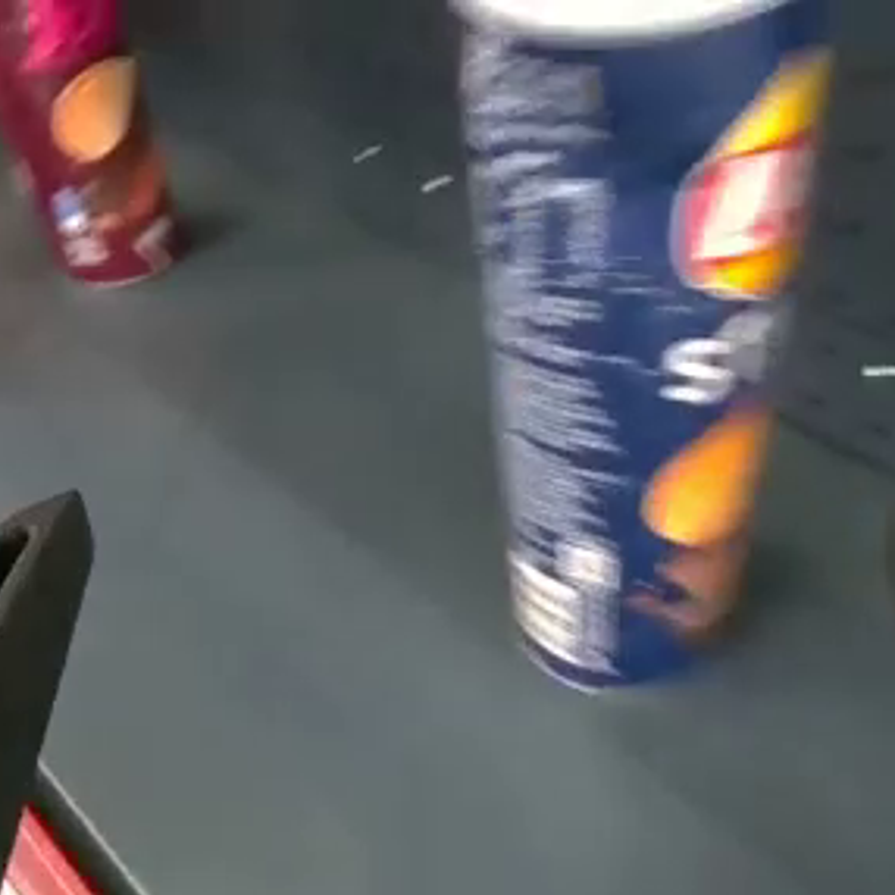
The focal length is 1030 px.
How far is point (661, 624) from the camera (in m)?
0.286
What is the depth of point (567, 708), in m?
0.325
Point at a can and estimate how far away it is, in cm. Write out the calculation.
Pixel: (51, 67)
Edges: (15, 149), (143, 107)
Apparent span = √((143 - 15)² + (149 - 107)²) = 135 px
Actual span ≈ 6.1 cm
Depth = focal length × actual span / apparent span = 1030 × 6.1 / 135 = 46.5 cm
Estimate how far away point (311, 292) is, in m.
0.505
